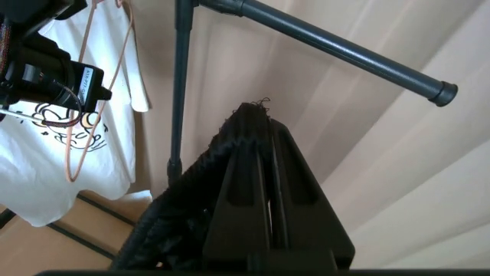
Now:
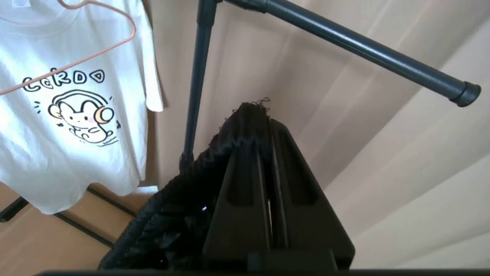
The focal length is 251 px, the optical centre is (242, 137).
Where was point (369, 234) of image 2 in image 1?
[363, 231]
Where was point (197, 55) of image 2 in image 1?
[177, 60]
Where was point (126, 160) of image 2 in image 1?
[116, 163]
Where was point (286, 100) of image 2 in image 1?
[275, 101]
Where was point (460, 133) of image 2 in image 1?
[447, 129]
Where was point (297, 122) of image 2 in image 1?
[286, 122]
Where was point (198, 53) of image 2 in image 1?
[179, 58]
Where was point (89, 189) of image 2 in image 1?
[79, 196]
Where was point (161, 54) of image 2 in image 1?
[147, 57]
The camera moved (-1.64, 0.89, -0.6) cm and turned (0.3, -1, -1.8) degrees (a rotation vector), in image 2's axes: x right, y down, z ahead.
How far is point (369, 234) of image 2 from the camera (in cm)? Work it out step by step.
Same point in image 1: (363, 231)
Lens distortion: small
Without the rotation = (363, 231) rotated by (-0.3, 1, 1.8) degrees = (366, 237)
Shift in x = 366 − 369 = -3 px, too small to triangulate
Depth by eye ≈ 89.1 cm
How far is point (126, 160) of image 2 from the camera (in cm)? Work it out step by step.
Same point in image 1: (116, 163)
Lens distortion: small
Without the rotation = (116, 163) rotated by (-0.3, 1, 1.8) degrees = (121, 160)
Shift in x = 121 − 126 = -5 px, too small to triangulate
Depth by eye ≈ 86.8 cm
